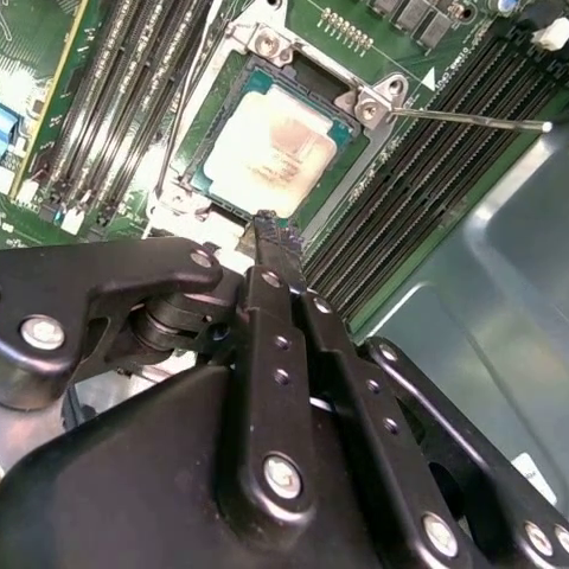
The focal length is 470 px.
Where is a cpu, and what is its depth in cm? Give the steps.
Position in the image: (273, 147)
Edges: (234, 207), (303, 105)
Apparent size = √((303 − 234)² + (207 − 105)²) = 123 px
Actual size ≈ 4.8 cm
Depth = focal length × actual size ÷ apparent size = 470 × 4.8 ÷ 123 = 18.3 cm
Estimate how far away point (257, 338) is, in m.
0.091
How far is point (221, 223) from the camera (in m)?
0.204
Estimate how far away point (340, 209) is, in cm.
20.6
